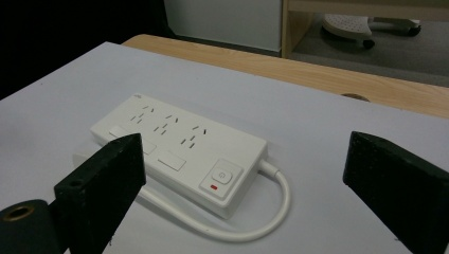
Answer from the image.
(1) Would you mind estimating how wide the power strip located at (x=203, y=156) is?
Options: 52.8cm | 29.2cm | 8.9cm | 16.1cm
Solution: 8.9cm
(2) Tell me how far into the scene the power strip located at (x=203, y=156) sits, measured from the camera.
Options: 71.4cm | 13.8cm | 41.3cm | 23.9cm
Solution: 23.9cm
